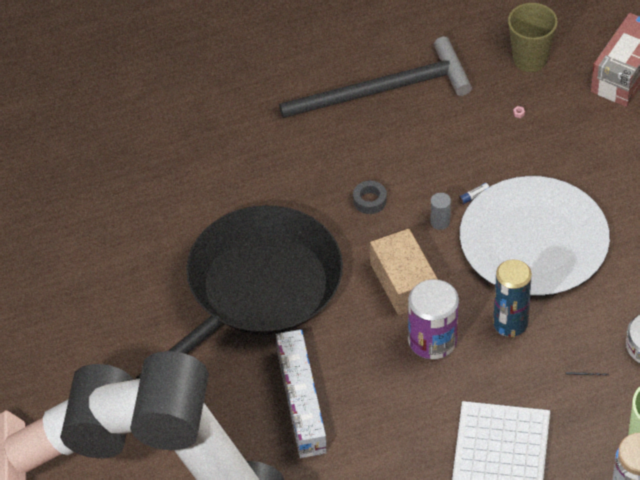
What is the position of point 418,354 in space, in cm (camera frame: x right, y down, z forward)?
(14.8, 17.2, 368.6)

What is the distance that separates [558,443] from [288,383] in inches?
15.98

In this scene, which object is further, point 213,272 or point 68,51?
point 68,51

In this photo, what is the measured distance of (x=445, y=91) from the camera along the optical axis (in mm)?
4008

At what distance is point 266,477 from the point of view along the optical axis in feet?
11.012

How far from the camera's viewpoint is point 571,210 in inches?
151.25

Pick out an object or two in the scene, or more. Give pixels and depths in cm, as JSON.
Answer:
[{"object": "pan", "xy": [261, 272], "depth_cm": 378.9}]

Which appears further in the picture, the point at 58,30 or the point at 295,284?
the point at 58,30

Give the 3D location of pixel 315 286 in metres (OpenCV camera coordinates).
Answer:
(-0.007, 0.072, 3.770)

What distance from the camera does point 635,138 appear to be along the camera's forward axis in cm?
393.8

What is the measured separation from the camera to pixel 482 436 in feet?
11.753

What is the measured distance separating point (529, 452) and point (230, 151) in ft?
2.431

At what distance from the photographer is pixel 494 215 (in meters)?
3.841

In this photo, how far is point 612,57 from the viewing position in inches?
155.50

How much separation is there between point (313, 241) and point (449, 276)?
0.716 ft

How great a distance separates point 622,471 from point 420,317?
38.9cm

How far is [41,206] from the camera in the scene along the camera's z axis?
388.4cm

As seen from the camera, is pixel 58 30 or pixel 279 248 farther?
pixel 58 30
